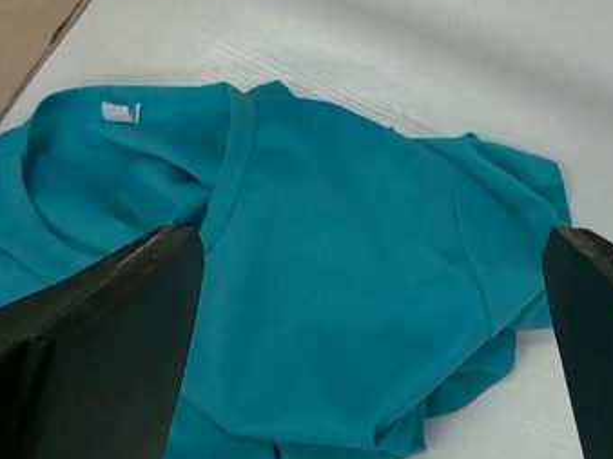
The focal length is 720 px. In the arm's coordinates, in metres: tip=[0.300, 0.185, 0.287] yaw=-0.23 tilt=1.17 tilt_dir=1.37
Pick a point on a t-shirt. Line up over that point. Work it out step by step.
T-shirt: at (372, 282)
Spot straight below the gripper: (409, 321)
Error right in the image ≈ -0.019 m
Error up in the image ≈ 0.020 m
Image right, in the arm's axes = (cos(yaw), sin(yaw)) = (cos(-0.23), sin(-0.23)) = (0.974, -0.228)
Image up, in the arm's axes = (-sin(yaw), cos(yaw)) = (0.228, 0.974)
Move = error right × image right + error up × image up = -0.019 × (0.974, -0.228) + 0.020 × (0.228, 0.974) = (-0.014, 0.024) m
Target = tip + move = (0.300, 0.185) + (-0.014, 0.024) = (0.286, 0.209) m
Distance to move = √((-0.014)² + 0.024²) = 0.028 m
Lined up to begin with (within 0.02 m)? 0.028 ≥ 0.02, so no
